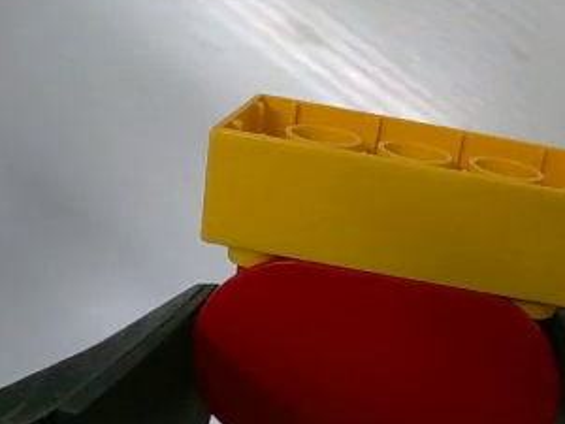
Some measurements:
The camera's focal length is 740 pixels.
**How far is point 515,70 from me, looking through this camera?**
25 centimeters

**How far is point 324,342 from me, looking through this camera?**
12 centimeters

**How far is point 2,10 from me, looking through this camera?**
30 centimeters

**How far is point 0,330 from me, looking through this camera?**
30 centimeters

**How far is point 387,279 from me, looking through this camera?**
12 centimeters

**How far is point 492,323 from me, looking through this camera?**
11 centimeters

